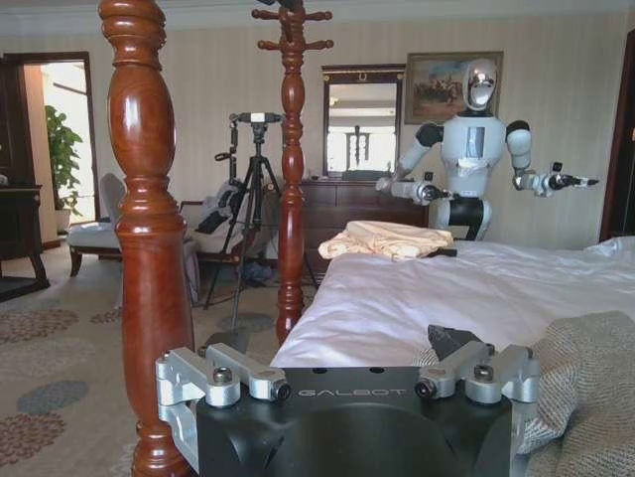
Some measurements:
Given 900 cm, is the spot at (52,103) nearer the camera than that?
yep
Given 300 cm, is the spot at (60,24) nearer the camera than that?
nope
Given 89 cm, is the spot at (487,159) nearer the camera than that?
nope
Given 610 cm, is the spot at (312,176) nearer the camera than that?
yep
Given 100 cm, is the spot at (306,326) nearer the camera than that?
yep
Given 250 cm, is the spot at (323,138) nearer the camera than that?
nope
